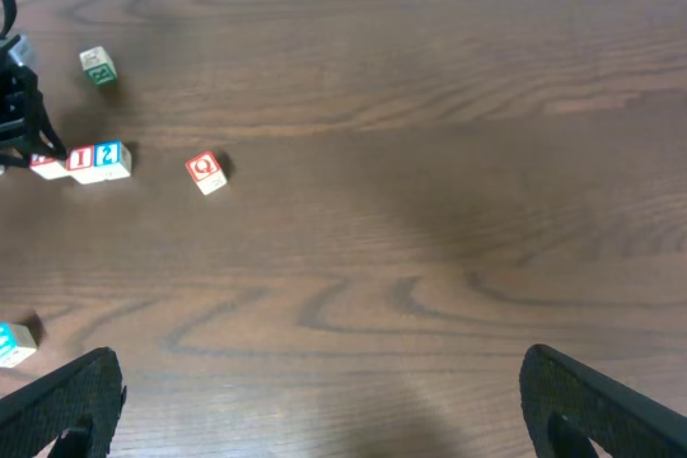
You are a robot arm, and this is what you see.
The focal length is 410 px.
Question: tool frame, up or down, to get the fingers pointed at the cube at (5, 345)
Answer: The gripper should go down.

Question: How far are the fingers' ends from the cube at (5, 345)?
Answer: Around 42.0 centimeters, I'd say.

